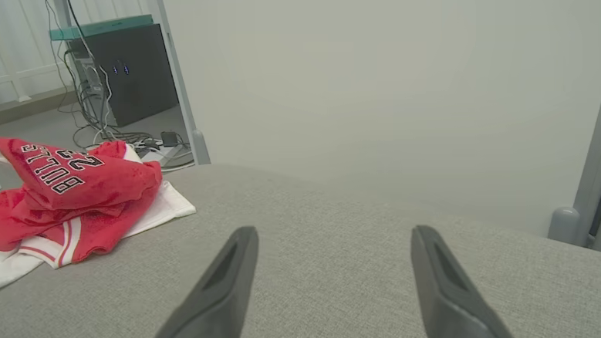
Looking at this photo, is the spot at (x=569, y=67) or the spot at (x=207, y=5) farther from where the picture was taken? spot at (x=207, y=5)
Now find how far the spot at (x=560, y=198) is from the spot at (x=340, y=95). Answer in mm. Leave out the unit. 451
Tell me how far into the scene the spot at (x=340, y=95) sits, measured from the camera. Answer in mm. Leave out the unit. 805
Find out if the spot at (x=525, y=59) is farther than 900 millimetres from the camera
Write 1 for yes and 0 for no. 0
Estimate the distance between the camera and the spot at (x=82, y=103). Answer in mm. Leave out the unit. 2047
Compute the norm of the vector from the spot at (x=525, y=59) to the spot at (x=215, y=100). Answer in mm. Leave out the unit. 764
